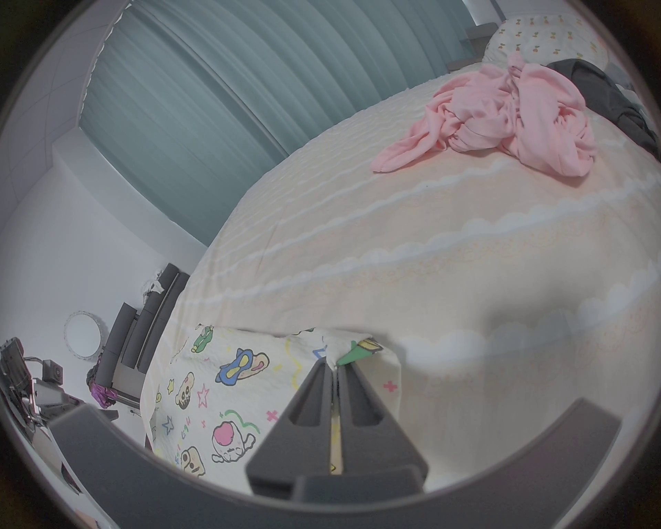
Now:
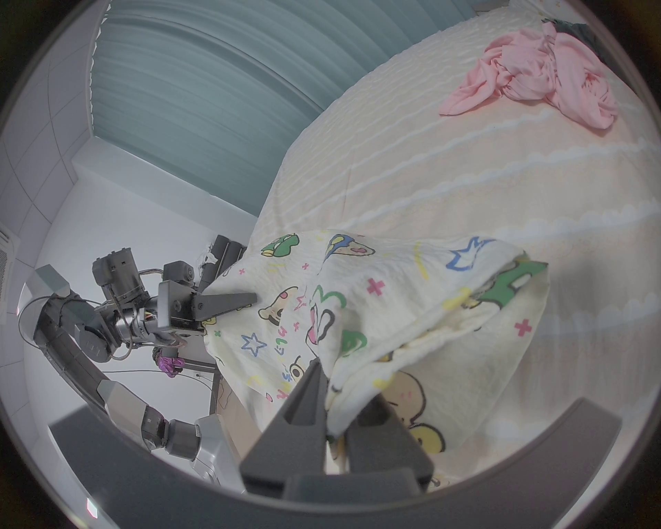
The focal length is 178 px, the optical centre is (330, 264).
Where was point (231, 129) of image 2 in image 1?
[199, 158]
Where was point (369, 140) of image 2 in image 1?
[303, 195]
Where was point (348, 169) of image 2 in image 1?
[276, 225]
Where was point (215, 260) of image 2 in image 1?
[161, 290]
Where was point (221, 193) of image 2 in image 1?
[179, 220]
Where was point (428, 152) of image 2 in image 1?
[346, 216]
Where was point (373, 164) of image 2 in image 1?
[295, 223]
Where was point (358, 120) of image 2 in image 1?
[305, 171]
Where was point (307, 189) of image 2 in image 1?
[241, 239]
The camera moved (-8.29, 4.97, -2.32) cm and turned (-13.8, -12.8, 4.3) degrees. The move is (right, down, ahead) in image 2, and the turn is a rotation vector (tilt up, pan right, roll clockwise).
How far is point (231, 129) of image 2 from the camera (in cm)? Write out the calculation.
Match in image 1: (199, 158)
Lens distortion: too large to triangulate
Estimated depth ≈ 117.1 cm
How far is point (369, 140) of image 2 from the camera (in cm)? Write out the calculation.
Match in image 1: (303, 195)
Lens distortion: too large to triangulate
Estimated depth ≈ 35.0 cm
